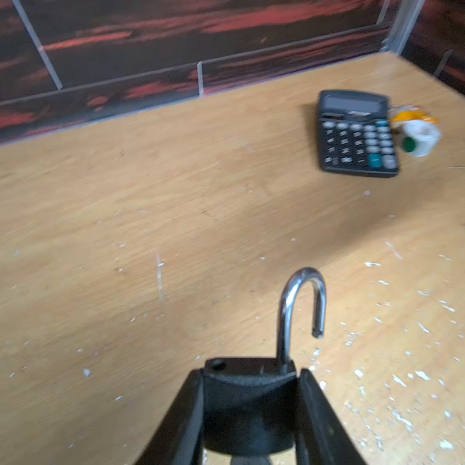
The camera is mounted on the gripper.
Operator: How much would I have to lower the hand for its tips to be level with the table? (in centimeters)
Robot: The tips are 15.9 cm up.
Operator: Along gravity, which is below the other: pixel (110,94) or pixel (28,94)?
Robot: It's pixel (110,94).
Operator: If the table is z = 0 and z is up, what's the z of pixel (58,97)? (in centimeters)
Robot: It's 3.1 cm up.
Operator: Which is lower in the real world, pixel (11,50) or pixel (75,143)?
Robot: It's pixel (75,143).
